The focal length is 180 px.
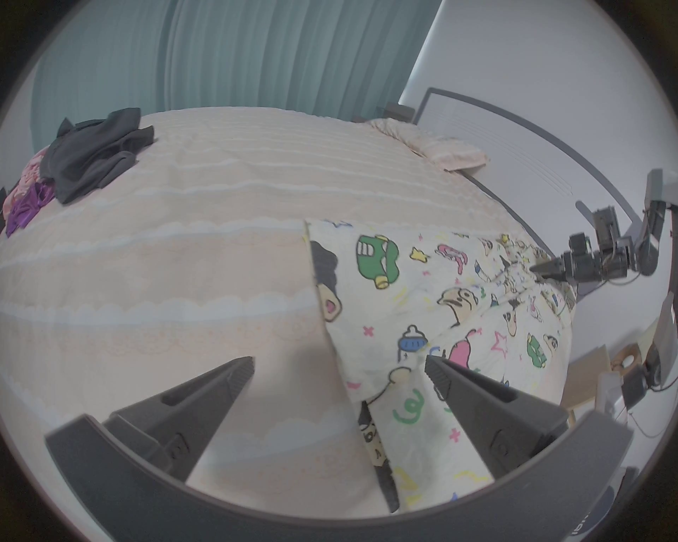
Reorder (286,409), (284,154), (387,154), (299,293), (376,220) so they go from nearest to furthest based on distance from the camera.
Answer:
(286,409), (299,293), (376,220), (284,154), (387,154)

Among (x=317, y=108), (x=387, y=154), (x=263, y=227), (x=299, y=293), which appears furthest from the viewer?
(x=317, y=108)

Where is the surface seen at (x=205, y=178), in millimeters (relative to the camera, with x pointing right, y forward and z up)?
(-163, 181, 115)

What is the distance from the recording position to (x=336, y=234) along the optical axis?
14.1 centimetres

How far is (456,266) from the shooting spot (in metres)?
0.174

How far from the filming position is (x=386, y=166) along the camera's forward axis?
39.3cm

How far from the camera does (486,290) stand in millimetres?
150

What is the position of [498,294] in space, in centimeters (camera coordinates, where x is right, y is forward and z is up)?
(17.1, 15.4, -2.5)

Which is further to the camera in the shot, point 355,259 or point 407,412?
point 355,259

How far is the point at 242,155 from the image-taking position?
0.243 m

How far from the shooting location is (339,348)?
10.2 cm

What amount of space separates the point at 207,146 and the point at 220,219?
248mm

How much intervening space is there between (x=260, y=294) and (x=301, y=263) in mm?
40

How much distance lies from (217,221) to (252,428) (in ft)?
0.512

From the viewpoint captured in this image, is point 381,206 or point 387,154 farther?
point 387,154

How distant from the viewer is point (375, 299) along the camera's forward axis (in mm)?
126

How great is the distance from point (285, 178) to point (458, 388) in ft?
0.869

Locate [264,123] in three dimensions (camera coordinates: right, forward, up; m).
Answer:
(-0.227, 0.450, 0.460)

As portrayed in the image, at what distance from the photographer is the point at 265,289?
0.382 ft

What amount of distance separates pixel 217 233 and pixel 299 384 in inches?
5.10

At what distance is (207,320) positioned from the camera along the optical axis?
0.302 feet

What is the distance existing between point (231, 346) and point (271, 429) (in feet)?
0.157

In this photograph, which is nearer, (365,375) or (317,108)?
(365,375)
